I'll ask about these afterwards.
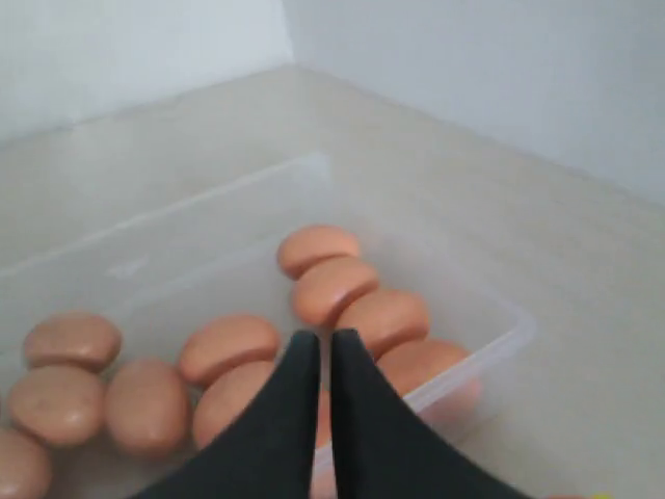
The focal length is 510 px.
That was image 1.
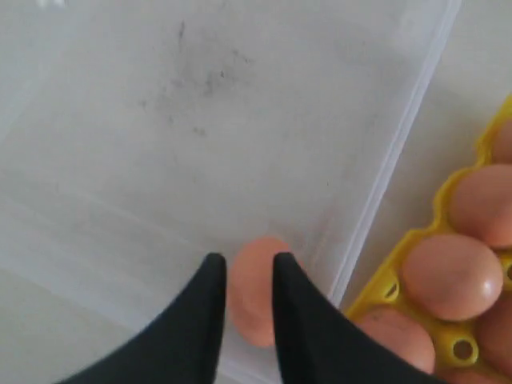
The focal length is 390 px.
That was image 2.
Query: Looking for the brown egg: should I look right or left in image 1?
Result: Left
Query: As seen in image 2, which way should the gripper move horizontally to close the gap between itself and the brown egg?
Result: Right
